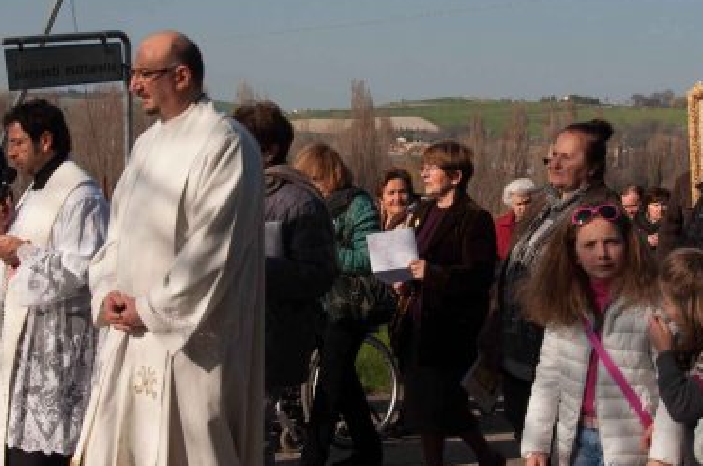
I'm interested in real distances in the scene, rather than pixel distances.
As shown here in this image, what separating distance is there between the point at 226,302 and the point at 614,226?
1342 mm

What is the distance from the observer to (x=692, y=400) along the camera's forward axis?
5086 millimetres

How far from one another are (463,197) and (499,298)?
1105 millimetres

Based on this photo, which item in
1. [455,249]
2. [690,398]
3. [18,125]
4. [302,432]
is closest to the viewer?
[690,398]

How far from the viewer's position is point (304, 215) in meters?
6.83

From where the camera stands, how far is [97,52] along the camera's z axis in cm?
1064

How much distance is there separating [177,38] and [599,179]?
205 centimetres

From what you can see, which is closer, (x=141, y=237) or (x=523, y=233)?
(x=141, y=237)

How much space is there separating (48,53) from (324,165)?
2.67m

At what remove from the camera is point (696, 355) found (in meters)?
5.64

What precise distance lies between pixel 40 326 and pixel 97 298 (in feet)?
2.60

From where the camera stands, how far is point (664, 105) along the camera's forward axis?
6630cm

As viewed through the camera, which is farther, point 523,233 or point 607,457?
point 523,233

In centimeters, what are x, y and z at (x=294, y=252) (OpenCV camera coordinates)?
(-23, 8, 682)

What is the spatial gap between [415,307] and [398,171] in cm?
280

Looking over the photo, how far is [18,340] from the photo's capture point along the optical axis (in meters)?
6.56

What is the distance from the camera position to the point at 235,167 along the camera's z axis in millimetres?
5628

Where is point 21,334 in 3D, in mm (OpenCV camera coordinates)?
(-1307, 402, 6565)

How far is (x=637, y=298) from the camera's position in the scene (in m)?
5.50

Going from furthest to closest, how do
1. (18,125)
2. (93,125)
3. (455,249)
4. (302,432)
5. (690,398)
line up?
(93,125)
(302,432)
(455,249)
(18,125)
(690,398)

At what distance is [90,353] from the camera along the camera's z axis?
659cm

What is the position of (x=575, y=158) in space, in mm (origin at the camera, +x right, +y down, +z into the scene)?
(932, -312, 6882)

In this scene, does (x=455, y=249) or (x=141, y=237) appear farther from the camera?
(x=455, y=249)
